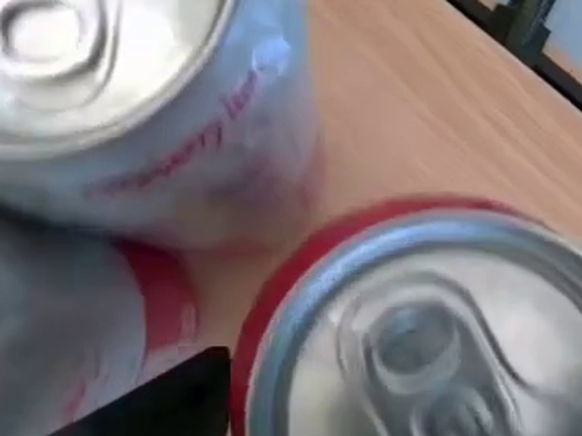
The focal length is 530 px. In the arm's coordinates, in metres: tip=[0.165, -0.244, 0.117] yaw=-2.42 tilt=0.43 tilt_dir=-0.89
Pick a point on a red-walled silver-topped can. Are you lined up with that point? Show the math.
Red-walled silver-topped can: pixel (452, 400)
Going straight down, the gripper lands at: (409, 377)
Offset right in the image ≈ 0.001 m
Offset up in the image ≈ 0.002 m
Image right, in the arm's axes = (cos(yaw), sin(yaw)) = (cos(-2.42), sin(-2.42)) = (-0.751, -0.661)
Image up, in the arm's axes = (-sin(yaw), cos(yaw)) = (0.661, -0.751)
Move = offset right * image right + offset up * image up = 0.001 * (-0.751, -0.661) + 0.002 * (0.661, -0.751) = (0.001, -0.002) m
New position = tip + move = (0.165, -0.244) + (0.001, -0.002) = (0.166, -0.246) m
Distance to move = sqrt(0.001^2 + (-0.002)^2) = 0.002 m
Lined up (within 0.02 m)? 0.002 < 0.02, so yes
